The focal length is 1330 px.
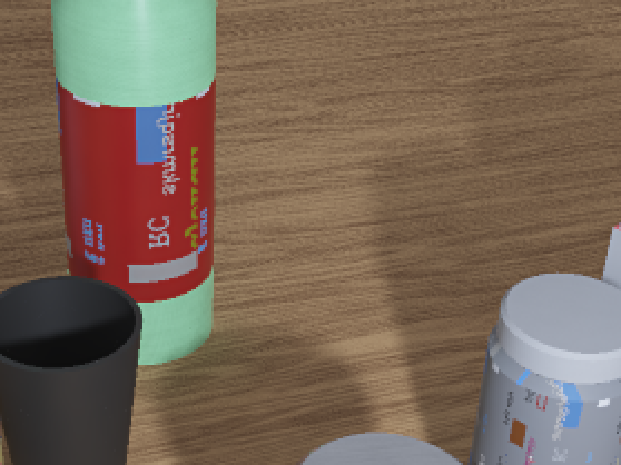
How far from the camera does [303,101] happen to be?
95.8 cm

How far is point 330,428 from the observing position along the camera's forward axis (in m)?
0.657

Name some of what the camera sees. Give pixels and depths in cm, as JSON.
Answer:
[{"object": "jar", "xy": [555, 428], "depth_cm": 51.2}]

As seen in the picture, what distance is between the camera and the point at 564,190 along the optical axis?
87.0 centimetres

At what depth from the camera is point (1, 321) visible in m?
0.583

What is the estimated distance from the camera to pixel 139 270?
2.166 ft

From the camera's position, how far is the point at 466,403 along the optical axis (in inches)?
26.73
